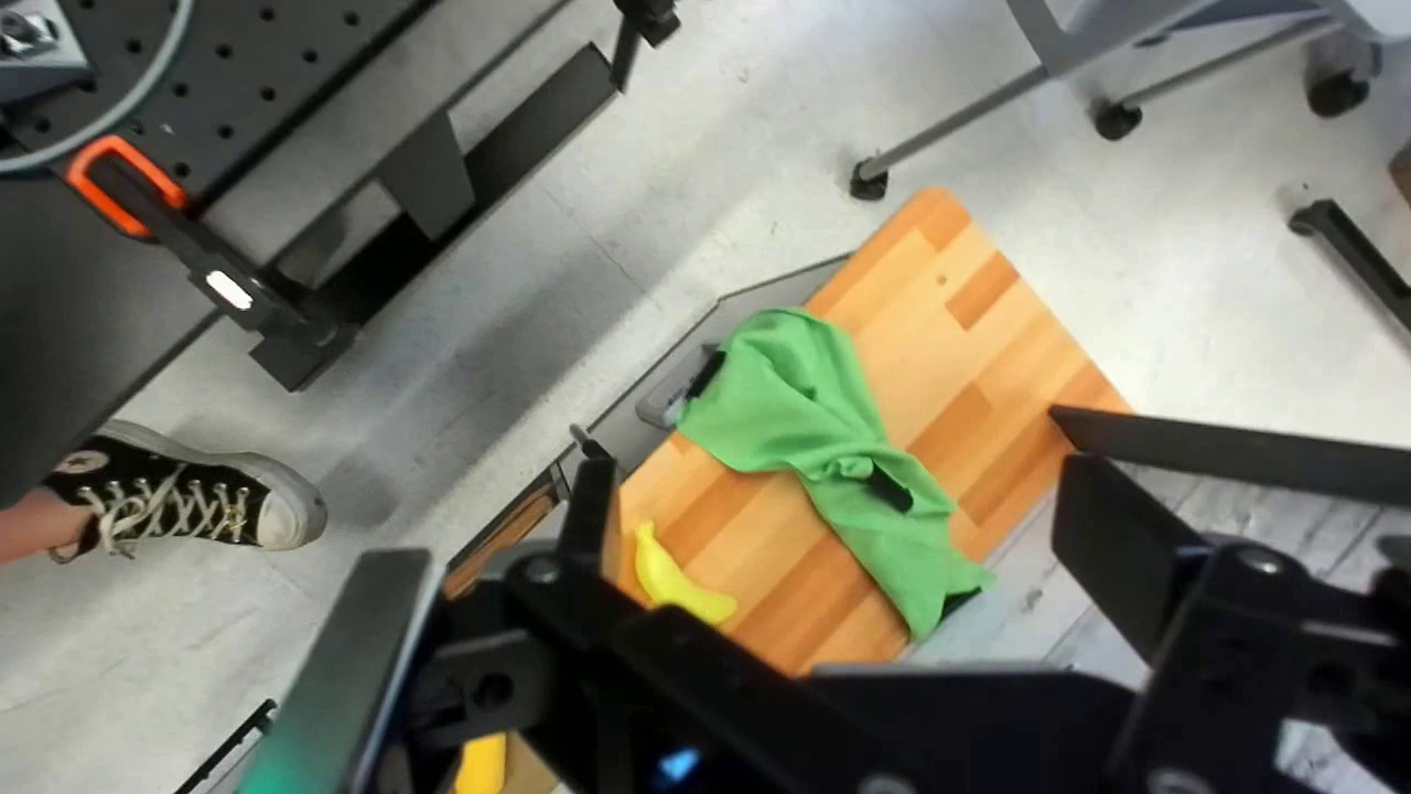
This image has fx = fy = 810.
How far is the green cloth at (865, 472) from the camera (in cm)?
59.2
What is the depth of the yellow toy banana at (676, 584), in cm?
57.1
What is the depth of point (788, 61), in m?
1.182
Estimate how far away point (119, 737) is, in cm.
101.9
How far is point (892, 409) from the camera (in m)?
0.606
